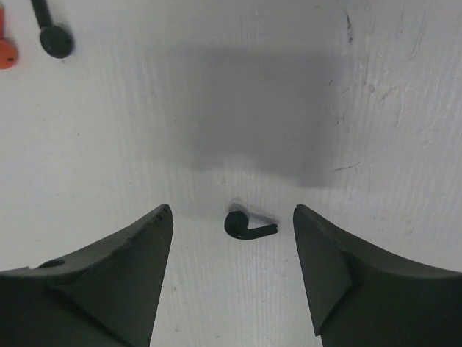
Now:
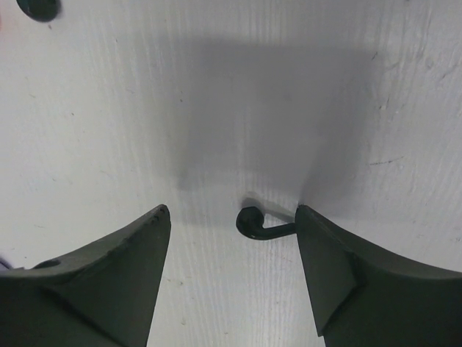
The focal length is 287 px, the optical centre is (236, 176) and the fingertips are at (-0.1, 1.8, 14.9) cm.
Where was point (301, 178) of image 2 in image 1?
[279, 184]
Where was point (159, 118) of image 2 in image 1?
[157, 137]
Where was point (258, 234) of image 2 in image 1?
[244, 235]
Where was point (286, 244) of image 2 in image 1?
[269, 244]
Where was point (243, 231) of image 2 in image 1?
[231, 233]
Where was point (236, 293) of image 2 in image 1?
[225, 295]
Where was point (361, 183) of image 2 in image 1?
[328, 186]
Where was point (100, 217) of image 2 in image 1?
[99, 228]
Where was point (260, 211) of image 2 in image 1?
[245, 215]
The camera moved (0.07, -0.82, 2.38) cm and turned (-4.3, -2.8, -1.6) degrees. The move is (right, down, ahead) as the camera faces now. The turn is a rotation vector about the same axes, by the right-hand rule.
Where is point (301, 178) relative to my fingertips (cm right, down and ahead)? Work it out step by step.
Same point in image 1: (279, 184)
Lens distortion: small
With the camera's turn undone = (279, 184) rotated by (4.3, 2.8, 1.6) degrees = (294, 164)
Disparity in y = 164 - 178 = -14 px
Pixels from centre = 164 - 176 = -12 px
Depth = (focal length * move down - pixels from centre * move ahead) / disparity = (287 * (-0.82) - (-12) * 2.38) / (-14) = (-235.34 - (-28.56)) / (-14) = -206.78 / (-14) = 14.8 cm
Right of the camera = (x - centre x) * depth / focal length = (301 - 236) * 14.8 / 287 = 3.4 cm
Down from the camera = (y - centre y) * depth / focal length = (178 - 176) * 14.8 / 287 = 0.1 cm
Offset = (right, down, depth) - fingertips = (3.4, 0.1, 14.8) - (-0.1, 1.8, 14.9) = (3.5, -1.7, -0.1) cm
Between the fingers? maybe
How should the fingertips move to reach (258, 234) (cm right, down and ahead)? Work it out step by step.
Same point in image 1: (244, 235)
Lens distortion: small
With the camera's turn undone = (244, 235) rotated by (4.3, 2.8, 1.6) degrees = (257, 213)
Disparity in y = 213 - 234 = -21 px
Pixels from centre = 213 - 176 = 37 px
Depth = (focal length * move down - pixels from centre * move ahead) / disparity = (287 * (-0.82) - 37 * 2.38) / (-21) = (-235.34 - 88.06) / (-21) = -323.4 / (-21) = 15.4 cm
Right of the camera = (x - centre x) * depth / focal length = (258 - 236) * 15.4 / 287 = 1.2 cm
Down from the camera = (y - centre y) * depth / focal length = (234 - 176) * 15.4 / 287 = 3.1 cm
Offset = (right, down, depth) - fingertips = (1.2, 3.1, 15.4) - (-0.1, 1.8, 14.9) = (1.3, 1.3, 0.5) cm
Between the fingers? maybe
